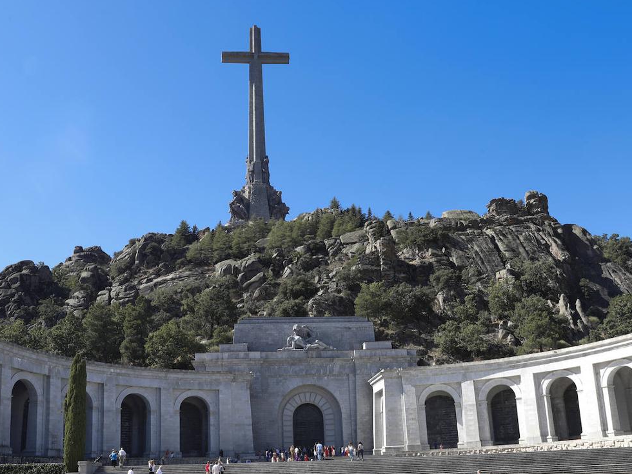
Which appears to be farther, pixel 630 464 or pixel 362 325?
pixel 362 325

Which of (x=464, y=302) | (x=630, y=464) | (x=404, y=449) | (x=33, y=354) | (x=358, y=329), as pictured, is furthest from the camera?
(x=464, y=302)

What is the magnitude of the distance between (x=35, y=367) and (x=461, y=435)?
78.3 feet

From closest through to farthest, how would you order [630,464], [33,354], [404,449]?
[630,464]
[33,354]
[404,449]

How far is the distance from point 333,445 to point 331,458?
7350mm

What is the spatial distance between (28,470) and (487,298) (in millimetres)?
54357

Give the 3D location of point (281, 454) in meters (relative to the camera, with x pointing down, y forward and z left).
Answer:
(12.15, 41.85, 1.92)

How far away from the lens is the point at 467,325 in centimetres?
6678

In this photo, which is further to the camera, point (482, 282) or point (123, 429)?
point (482, 282)

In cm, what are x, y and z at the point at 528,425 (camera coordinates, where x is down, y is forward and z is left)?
(1031, 4134, -1162)

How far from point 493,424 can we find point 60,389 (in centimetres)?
2542

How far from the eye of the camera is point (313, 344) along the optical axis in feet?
165

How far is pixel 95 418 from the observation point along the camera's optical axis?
40848mm

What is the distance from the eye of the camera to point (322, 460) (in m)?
36.5

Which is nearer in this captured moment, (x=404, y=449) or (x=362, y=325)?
(x=404, y=449)

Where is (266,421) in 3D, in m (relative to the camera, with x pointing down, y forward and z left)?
(11.71, 47.64, 3.13)

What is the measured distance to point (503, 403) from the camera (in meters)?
46.0

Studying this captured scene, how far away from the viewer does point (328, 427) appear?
1907 inches

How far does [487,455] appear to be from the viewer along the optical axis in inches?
1344

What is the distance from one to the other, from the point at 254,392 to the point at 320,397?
4405mm

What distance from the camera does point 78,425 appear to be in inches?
1205

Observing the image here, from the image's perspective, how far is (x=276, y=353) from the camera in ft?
161

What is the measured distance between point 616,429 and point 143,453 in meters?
26.1
